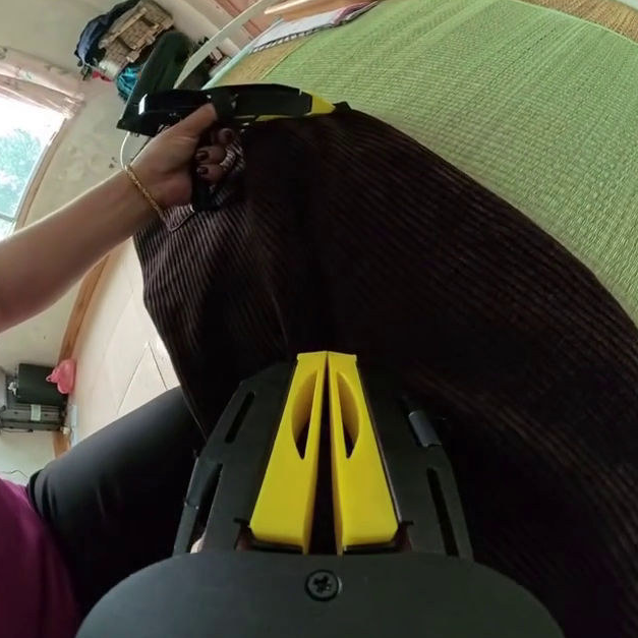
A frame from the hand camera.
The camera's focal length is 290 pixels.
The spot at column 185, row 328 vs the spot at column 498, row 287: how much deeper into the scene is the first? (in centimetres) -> 13.5 cm
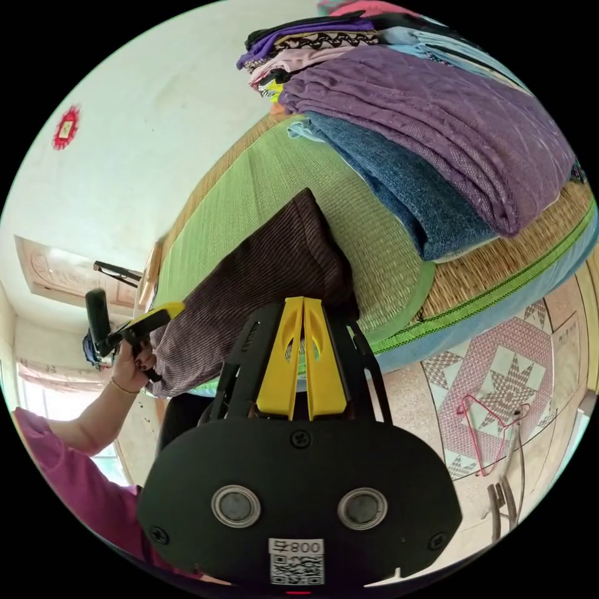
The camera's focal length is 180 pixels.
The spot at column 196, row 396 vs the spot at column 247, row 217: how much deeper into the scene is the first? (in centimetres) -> 14.9 cm
